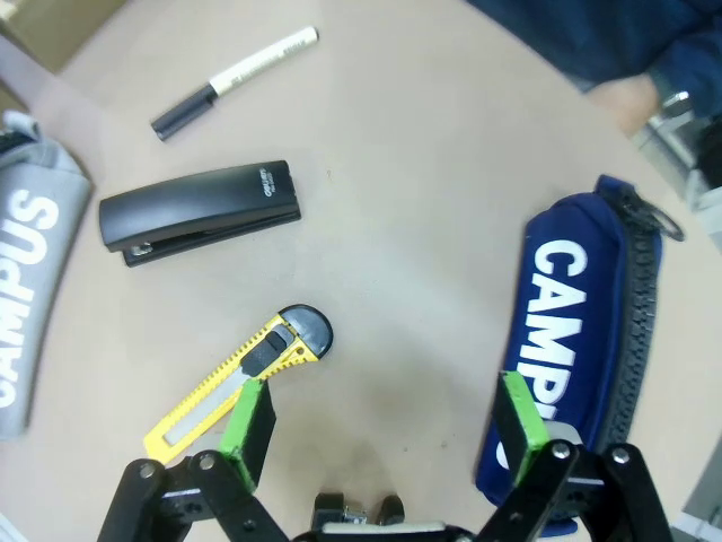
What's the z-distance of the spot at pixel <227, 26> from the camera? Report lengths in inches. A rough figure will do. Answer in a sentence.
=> The camera is separated from the spot at pixel <227, 26> by 10 in.
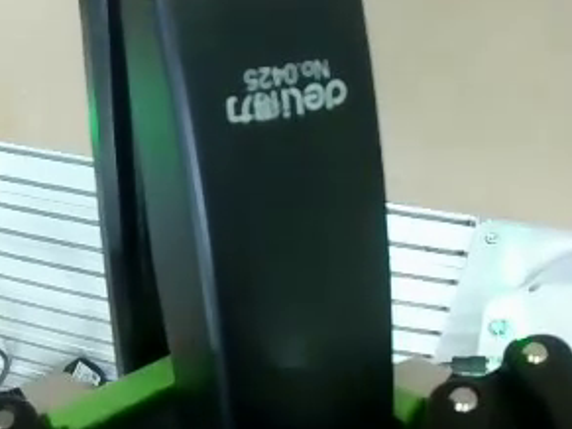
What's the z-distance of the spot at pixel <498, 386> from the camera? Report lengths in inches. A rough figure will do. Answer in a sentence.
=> The camera is separated from the spot at pixel <498, 386> by 5 in.
